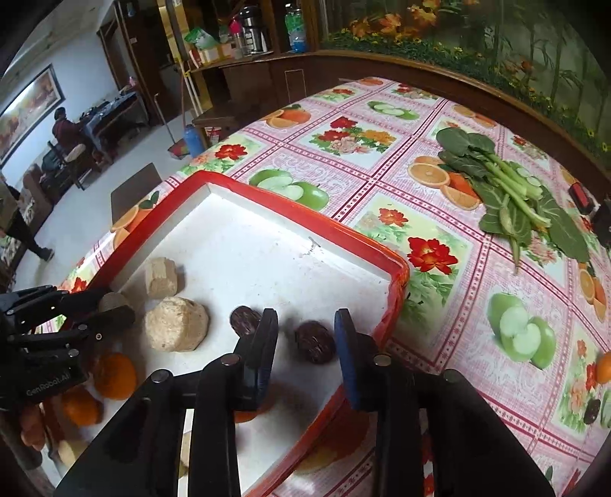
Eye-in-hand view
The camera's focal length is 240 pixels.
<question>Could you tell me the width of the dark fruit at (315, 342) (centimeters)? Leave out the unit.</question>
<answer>2.6</answer>
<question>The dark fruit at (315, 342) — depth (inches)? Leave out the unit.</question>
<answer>4.8</answer>
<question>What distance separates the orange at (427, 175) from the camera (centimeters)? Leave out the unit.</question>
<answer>20.7</answer>
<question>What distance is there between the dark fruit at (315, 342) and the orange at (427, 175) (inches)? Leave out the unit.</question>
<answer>7.7</answer>
